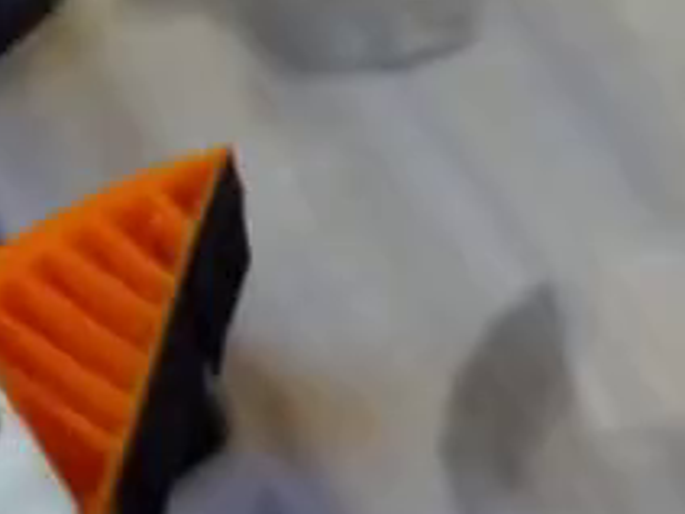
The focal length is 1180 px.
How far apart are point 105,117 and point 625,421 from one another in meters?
0.224

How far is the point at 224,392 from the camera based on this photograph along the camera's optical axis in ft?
1.441

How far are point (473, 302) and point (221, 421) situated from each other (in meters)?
0.100

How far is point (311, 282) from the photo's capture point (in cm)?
43.0

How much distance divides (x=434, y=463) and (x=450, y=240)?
0.075 meters

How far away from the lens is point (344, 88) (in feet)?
1.413

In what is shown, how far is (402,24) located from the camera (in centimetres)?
42.4

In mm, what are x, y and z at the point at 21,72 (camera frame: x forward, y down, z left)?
(477, -73, 124)

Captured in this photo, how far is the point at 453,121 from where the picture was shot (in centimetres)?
41.5

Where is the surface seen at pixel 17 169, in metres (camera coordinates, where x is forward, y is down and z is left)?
(0.474, -0.035, 0.123)

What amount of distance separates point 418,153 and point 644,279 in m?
0.091

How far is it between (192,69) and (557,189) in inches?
5.80

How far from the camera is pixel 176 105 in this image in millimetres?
453

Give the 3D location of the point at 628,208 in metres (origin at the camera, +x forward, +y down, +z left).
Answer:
(0.393, -0.016, -0.096)

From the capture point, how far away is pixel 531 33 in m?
0.408

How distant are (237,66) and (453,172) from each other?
9.4cm

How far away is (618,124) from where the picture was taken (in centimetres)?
39.5

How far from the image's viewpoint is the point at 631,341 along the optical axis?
1.279ft
